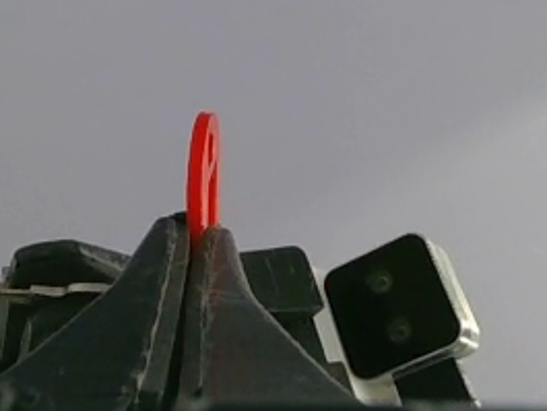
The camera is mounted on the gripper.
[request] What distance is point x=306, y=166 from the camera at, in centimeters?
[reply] 87.1 cm
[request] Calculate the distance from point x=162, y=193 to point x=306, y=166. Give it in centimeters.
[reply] 15.6 cm
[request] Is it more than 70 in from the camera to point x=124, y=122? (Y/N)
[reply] N
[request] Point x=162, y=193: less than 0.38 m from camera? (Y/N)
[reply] N
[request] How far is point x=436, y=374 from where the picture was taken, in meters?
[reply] 0.274 m
